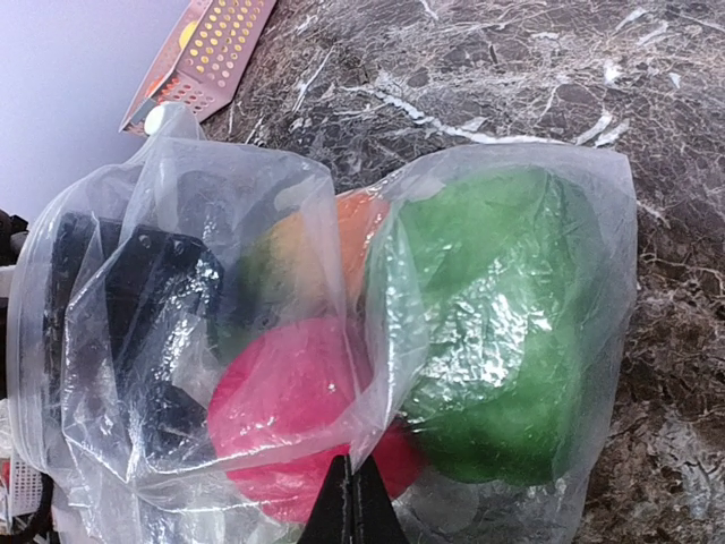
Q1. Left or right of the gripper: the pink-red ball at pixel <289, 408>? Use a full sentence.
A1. To line up with the pink-red ball at pixel <289, 408>, the gripper must shift left.

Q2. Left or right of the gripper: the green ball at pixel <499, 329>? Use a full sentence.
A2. To line up with the green ball at pixel <499, 329>, the gripper must shift right.

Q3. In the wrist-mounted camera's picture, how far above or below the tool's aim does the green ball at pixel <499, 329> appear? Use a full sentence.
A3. Seen from the wrist camera, the green ball at pixel <499, 329> sits off the gripper axis vertically, at 4.3 centimetres up.

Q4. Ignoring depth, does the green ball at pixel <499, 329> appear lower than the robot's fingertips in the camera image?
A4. No.

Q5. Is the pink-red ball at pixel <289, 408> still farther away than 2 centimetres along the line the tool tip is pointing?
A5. No.

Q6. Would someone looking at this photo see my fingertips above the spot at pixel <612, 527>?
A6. Yes.

